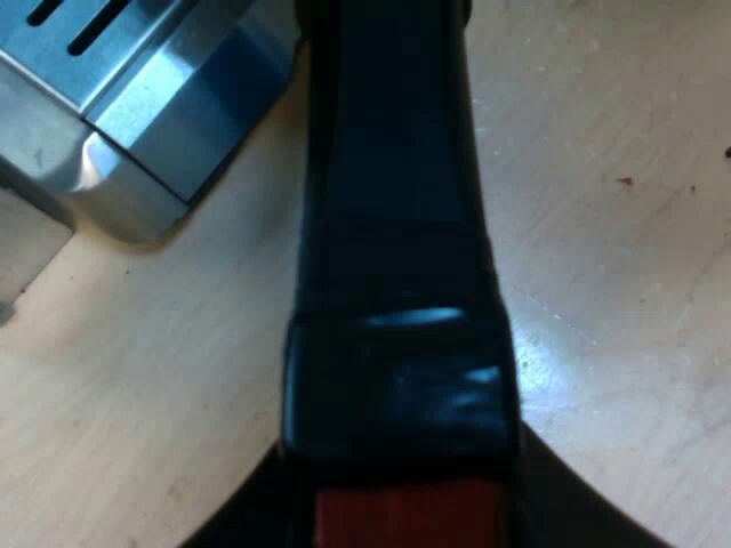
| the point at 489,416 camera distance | 76 mm |
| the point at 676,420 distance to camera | 233 mm |
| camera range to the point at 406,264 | 78 mm |
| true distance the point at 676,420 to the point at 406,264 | 189 mm |
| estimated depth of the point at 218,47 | 207 mm |
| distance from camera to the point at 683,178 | 249 mm |
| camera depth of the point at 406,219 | 80 mm |
